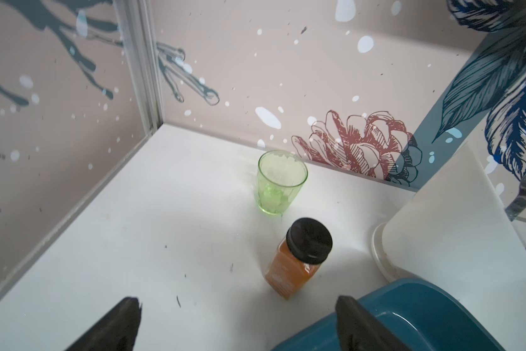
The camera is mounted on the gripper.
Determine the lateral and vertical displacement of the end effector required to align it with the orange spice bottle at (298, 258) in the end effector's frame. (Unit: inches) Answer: Right 2.3 inches; down 2.6 inches
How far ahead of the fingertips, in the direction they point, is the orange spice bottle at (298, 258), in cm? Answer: 9.1 centimetres
